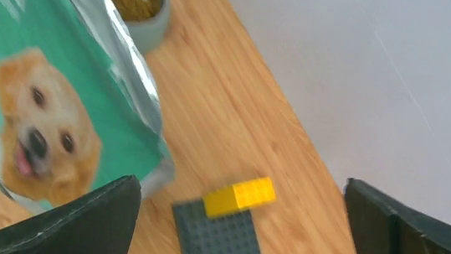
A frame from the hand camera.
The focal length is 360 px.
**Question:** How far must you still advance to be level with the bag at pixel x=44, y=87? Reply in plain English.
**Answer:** Approximately 9.5 centimetres.

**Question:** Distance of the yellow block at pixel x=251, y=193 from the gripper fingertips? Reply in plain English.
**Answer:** That's about 34.7 centimetres.

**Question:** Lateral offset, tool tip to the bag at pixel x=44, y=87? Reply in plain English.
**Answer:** Around 13.2 centimetres left.

